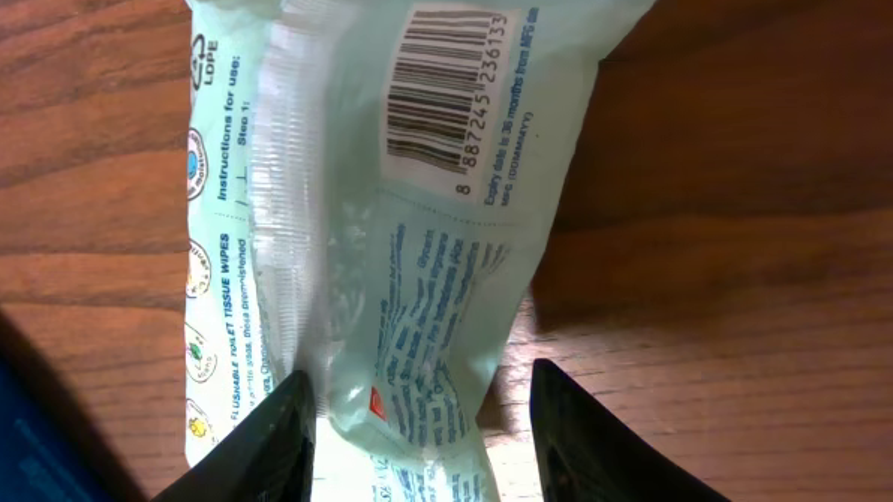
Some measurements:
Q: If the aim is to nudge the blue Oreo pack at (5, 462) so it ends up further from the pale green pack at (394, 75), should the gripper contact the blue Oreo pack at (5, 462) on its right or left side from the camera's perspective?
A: right
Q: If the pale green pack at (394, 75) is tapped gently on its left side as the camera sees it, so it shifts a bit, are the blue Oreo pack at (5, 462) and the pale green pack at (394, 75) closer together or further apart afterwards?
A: further apart
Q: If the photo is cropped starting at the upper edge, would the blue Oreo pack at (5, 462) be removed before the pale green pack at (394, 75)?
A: no
